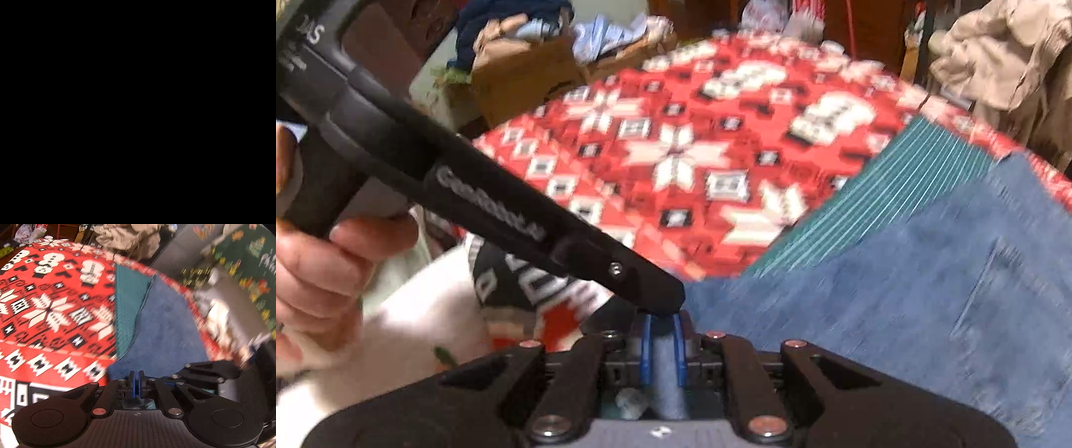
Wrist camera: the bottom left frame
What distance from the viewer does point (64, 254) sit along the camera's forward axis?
0.265 metres

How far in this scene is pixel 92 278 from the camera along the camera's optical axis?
275mm

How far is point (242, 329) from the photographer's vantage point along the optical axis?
0.888 m

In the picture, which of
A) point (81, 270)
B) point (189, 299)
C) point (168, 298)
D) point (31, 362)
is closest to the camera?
point (31, 362)

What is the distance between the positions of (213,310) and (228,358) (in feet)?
0.774

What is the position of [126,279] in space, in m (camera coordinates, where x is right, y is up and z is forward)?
(-0.033, 0.195, 0.347)

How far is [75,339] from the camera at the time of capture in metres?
0.188

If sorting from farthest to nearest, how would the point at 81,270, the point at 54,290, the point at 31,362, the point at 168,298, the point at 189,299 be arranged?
the point at 189,299, the point at 168,298, the point at 81,270, the point at 54,290, the point at 31,362

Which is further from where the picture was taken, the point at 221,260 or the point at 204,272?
the point at 204,272

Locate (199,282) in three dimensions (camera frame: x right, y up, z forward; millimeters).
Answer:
(754, 755, 1314)

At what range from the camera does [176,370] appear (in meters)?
0.254

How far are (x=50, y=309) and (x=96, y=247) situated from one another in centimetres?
91.2

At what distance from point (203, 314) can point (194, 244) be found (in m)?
1.311

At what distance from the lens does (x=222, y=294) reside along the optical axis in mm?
1112

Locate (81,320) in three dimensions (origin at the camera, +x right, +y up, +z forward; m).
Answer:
(-0.099, 0.042, 0.207)

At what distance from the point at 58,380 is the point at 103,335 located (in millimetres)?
109

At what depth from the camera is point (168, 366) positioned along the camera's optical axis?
250 mm

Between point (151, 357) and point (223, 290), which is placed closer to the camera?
point (151, 357)

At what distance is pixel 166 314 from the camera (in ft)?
1.050

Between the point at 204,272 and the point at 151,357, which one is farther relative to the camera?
the point at 204,272

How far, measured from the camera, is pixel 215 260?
1.083 meters

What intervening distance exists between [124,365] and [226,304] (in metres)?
1.372

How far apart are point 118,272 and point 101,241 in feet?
2.215
